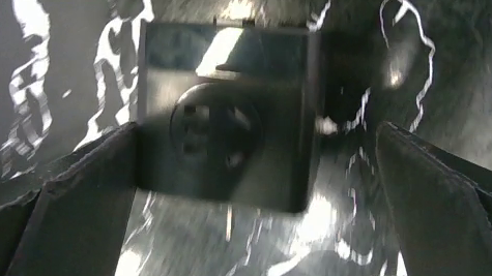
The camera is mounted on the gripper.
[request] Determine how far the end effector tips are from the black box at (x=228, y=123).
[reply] 2.6cm.
